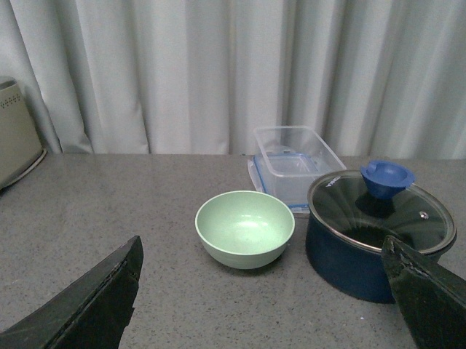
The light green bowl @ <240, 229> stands 59 mm high.
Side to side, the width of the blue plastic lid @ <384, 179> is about 52 mm.
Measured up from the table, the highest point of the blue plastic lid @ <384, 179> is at 146 mm.
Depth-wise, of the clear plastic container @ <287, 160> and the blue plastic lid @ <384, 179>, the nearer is the blue plastic lid.
